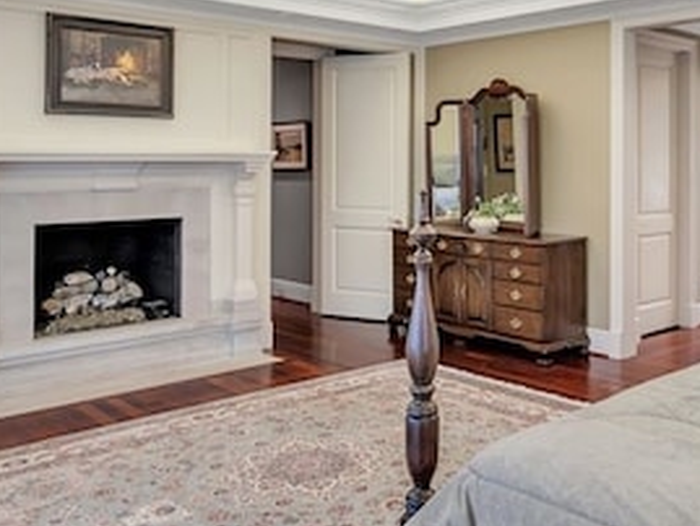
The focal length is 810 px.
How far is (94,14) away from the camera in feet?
17.0

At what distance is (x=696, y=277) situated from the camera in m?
5.98

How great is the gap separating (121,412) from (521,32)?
3556 millimetres

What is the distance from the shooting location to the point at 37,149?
16.4ft

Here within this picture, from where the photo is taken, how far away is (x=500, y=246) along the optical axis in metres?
5.43

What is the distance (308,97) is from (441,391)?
384cm

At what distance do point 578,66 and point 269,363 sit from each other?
2.86 meters

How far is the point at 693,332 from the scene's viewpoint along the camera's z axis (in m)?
5.85

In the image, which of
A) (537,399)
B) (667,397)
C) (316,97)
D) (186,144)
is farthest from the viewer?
(316,97)

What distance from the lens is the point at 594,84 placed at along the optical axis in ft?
17.2

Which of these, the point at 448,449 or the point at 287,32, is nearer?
the point at 448,449

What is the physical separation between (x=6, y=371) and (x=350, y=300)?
2.62 meters

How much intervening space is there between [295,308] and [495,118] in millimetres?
2638

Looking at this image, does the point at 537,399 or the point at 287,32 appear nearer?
the point at 537,399

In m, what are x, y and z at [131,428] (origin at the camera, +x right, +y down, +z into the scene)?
(-0.99, 0.76, 4.32)

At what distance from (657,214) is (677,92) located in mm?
1021

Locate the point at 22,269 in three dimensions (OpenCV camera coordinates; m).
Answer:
(-1.80, 0.00, 5.15)

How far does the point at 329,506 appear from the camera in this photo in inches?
128

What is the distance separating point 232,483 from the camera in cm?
355

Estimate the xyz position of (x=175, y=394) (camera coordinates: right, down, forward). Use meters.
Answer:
(-0.92, 0.70, 4.96)

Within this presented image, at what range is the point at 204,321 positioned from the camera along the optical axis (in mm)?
5739

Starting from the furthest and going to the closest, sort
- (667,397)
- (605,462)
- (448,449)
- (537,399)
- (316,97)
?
(316,97) > (537,399) > (448,449) > (667,397) > (605,462)

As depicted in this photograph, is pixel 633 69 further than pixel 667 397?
Yes
